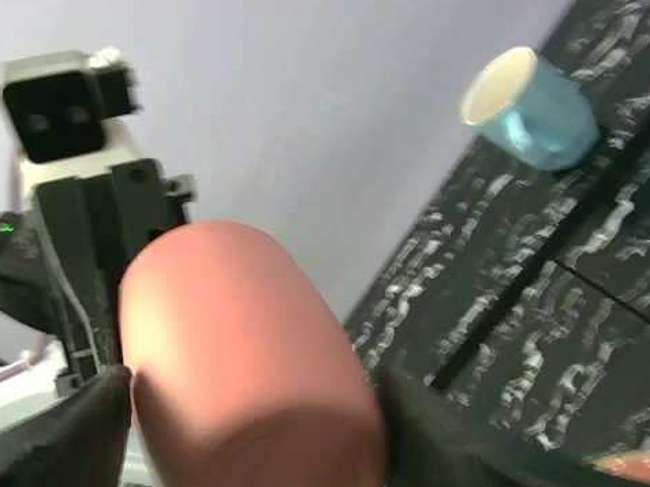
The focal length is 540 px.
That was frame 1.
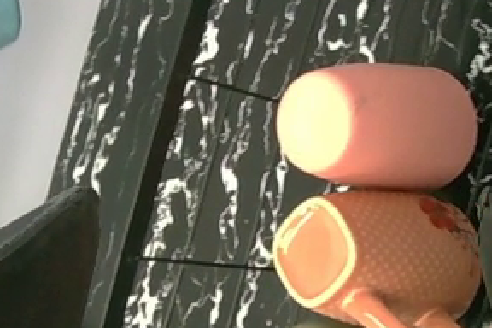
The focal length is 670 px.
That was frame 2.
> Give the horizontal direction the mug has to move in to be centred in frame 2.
left
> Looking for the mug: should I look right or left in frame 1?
right
